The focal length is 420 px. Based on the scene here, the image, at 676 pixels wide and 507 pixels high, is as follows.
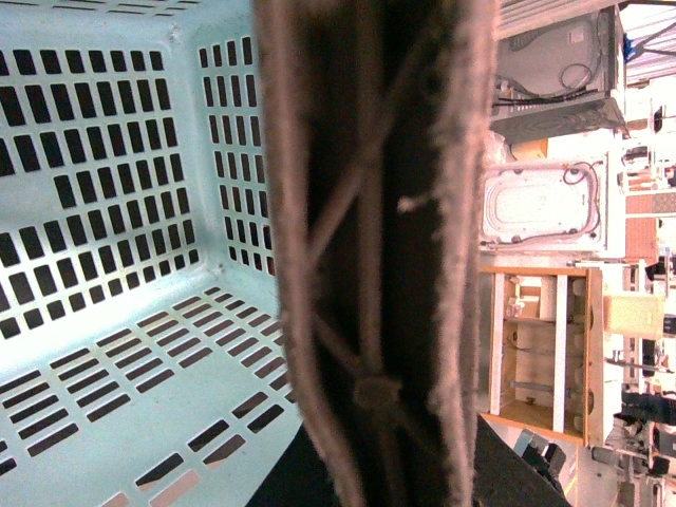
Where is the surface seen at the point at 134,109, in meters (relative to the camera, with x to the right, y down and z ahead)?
(-0.139, -0.102, 0.287)

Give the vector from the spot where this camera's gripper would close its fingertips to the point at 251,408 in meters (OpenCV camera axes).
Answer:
(-0.062, 0.071, 0.157)

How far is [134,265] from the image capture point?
32.3 centimetres

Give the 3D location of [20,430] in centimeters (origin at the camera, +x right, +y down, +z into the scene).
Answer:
(-18.0, 9.8, 23.8)

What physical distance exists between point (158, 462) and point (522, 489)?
21.4cm

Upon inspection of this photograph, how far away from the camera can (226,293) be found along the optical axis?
0.362 m

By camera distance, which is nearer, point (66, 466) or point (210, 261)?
point (66, 466)

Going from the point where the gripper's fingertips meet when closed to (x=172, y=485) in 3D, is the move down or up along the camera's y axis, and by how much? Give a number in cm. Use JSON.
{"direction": "down", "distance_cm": 9.4}

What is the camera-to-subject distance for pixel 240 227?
350 millimetres

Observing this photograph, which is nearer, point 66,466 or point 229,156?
point 66,466

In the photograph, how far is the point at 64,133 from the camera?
0.857 feet

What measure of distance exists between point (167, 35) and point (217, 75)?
0.132 ft

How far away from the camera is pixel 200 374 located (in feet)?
0.922

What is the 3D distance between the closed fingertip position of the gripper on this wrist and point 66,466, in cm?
21.0

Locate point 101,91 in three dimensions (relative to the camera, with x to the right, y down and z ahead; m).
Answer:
(-0.152, -0.108, 0.269)

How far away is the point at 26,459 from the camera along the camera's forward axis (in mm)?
222

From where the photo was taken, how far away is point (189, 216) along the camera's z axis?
0.344 m

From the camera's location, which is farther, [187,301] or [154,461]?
[187,301]

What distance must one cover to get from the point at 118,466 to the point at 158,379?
0.207 feet

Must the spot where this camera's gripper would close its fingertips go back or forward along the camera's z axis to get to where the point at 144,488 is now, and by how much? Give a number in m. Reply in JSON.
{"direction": "forward", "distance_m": 0.107}

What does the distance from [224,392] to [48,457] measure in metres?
0.096

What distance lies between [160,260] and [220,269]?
0.170 ft

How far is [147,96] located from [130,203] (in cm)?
7.6

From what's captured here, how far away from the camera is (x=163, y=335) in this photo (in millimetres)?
311

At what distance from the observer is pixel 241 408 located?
0.847 feet
